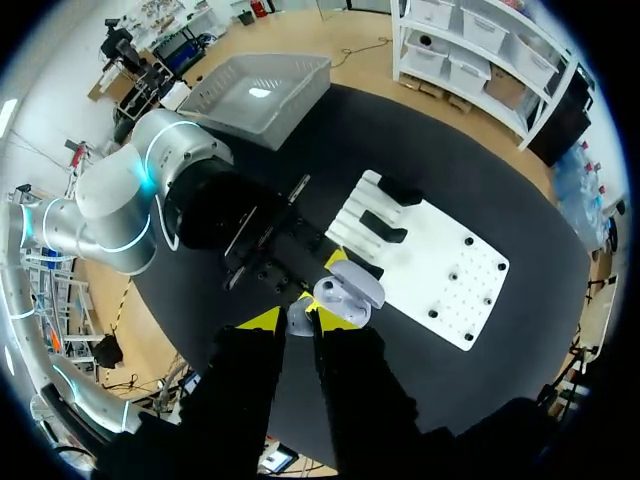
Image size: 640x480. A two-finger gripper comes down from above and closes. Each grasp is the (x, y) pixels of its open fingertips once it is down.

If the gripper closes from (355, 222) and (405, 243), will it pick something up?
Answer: Yes

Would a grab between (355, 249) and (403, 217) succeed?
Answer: No

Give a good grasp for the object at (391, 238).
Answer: [[374, 243], [388, 217]]

